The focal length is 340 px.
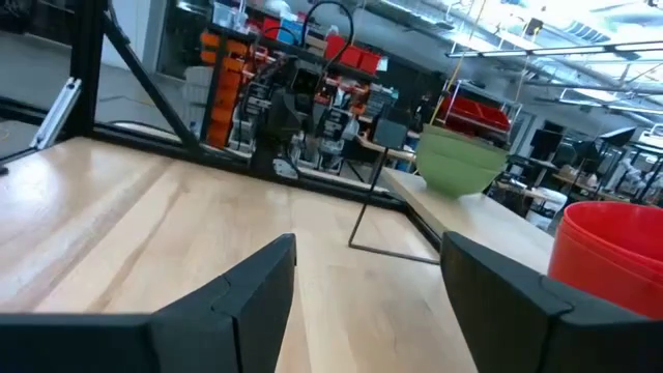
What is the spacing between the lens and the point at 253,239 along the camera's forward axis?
488 mm

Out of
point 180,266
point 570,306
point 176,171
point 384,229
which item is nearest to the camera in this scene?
point 570,306

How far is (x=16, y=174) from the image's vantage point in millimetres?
451

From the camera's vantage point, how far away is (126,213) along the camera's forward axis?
0.44m

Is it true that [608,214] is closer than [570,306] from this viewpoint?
No

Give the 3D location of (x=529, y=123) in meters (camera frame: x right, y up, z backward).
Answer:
(2.916, 0.953, -4.919)

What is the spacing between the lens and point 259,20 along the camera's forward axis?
2860 millimetres

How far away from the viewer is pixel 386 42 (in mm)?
4782

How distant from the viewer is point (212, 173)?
0.69 metres

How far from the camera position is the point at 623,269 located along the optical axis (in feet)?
0.68

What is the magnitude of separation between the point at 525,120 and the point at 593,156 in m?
0.99

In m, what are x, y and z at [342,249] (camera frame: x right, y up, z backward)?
(0.014, -0.101, -0.548)

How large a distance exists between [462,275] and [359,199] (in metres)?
0.71

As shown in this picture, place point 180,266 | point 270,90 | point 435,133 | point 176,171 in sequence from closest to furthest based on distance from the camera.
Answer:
point 180,266
point 435,133
point 270,90
point 176,171

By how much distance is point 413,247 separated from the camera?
2.135 feet

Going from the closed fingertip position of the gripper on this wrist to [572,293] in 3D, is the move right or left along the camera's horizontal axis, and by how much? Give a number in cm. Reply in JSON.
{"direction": "right", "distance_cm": 3.7}

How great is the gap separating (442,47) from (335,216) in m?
4.94

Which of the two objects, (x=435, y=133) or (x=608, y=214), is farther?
(x=435, y=133)

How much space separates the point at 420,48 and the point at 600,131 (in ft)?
9.56

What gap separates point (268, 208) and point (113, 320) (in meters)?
0.58

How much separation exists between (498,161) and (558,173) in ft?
16.86

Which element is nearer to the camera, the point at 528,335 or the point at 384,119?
the point at 528,335

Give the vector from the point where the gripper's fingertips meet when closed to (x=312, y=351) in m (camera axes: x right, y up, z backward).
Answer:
(-0.031, -0.140, -0.213)

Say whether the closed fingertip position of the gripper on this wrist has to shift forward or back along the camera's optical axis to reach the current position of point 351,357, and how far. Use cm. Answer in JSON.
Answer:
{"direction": "forward", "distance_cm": 22.0}

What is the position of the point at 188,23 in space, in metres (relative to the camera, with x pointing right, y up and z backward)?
(-1.798, 2.030, -4.075)

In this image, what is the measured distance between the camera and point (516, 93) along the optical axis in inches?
194.53

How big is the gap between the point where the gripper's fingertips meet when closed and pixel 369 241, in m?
0.51
